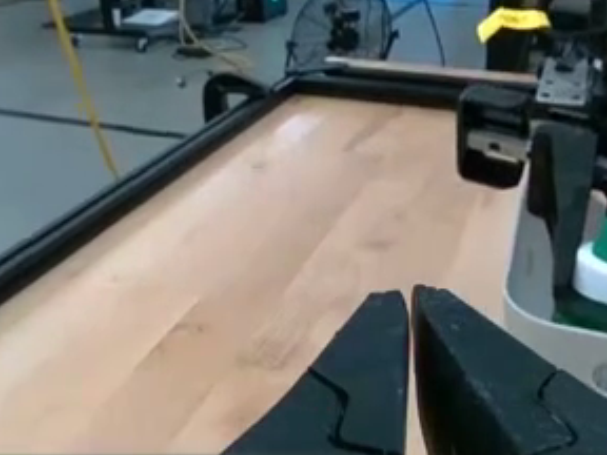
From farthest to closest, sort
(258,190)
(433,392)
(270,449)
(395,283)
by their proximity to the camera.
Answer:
(258,190), (395,283), (433,392), (270,449)

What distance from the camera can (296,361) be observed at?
38.5 centimetres

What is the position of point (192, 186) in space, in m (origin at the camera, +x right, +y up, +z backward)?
(-0.093, 0.036, -0.587)

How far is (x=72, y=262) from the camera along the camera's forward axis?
18.98 inches

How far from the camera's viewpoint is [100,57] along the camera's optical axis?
12.976 ft

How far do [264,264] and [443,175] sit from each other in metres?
0.205

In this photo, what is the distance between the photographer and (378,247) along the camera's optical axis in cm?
49.0

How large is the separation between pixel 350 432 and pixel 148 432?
29.9 centimetres

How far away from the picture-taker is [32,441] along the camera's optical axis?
1.107 feet

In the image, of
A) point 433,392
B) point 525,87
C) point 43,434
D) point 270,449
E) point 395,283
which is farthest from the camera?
point 525,87

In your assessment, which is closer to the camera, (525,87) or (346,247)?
(346,247)

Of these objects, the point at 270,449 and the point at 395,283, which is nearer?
the point at 270,449

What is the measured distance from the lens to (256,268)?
0.471 metres

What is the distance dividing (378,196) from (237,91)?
0.285 meters

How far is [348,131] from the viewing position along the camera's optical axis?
69.4 centimetres

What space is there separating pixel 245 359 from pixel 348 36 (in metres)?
3.086

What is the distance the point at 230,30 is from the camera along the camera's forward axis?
4213mm

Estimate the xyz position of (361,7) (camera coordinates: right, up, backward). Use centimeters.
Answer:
(29.1, 110.1, -333.6)

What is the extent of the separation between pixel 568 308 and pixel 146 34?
162.16 inches

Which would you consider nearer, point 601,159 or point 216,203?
point 601,159

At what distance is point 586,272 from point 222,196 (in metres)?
0.352

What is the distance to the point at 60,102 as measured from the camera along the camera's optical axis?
328.1 centimetres

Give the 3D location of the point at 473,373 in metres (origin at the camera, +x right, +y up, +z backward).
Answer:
(0.019, -0.016, -0.075)
